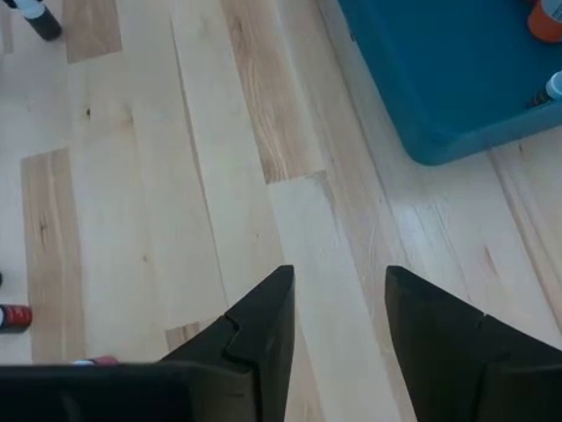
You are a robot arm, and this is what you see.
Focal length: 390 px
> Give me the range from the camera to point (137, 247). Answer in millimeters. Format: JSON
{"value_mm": 276}
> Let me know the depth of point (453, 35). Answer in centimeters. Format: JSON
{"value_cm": 29.5}
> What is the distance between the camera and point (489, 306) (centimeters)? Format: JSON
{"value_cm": 23.9}
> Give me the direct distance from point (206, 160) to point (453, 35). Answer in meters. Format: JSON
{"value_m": 0.214}
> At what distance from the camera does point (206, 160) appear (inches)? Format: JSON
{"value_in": 11.4}
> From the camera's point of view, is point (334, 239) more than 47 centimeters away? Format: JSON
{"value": false}
